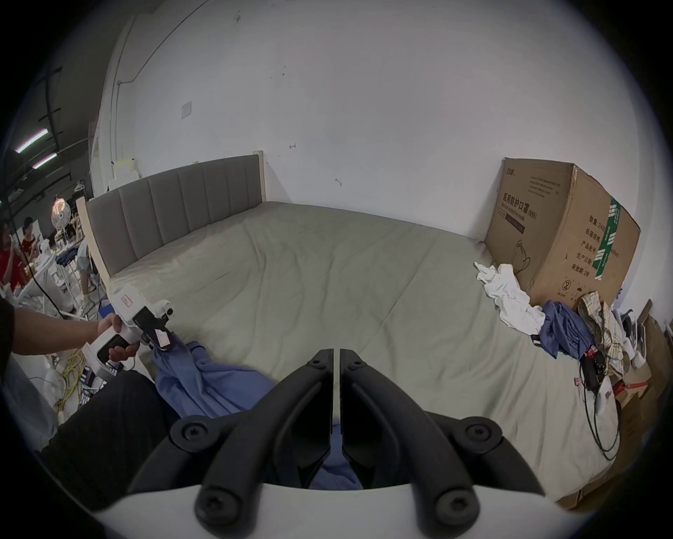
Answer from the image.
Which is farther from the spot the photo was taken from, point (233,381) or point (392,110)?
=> point (392,110)
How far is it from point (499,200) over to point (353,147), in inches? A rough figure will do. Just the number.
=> 34
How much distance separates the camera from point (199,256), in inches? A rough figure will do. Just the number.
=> 26
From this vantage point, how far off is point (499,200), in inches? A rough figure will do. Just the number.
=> 30
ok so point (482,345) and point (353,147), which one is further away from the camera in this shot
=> point (353,147)
